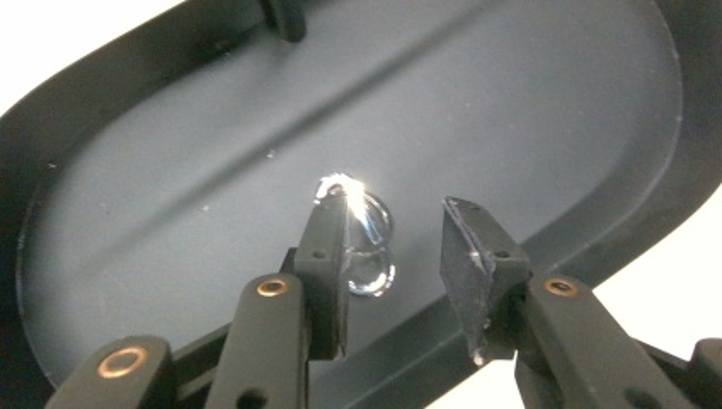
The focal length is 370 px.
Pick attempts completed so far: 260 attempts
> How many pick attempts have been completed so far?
260 attempts
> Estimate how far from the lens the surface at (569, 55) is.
0.160 meters
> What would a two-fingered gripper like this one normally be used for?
It is normally used for grasping objects, holding them and moving them around.
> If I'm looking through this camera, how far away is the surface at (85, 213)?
0.143 meters
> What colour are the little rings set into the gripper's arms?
They are a brassy gold colour.
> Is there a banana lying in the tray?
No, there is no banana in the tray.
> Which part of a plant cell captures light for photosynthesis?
The chloroplast
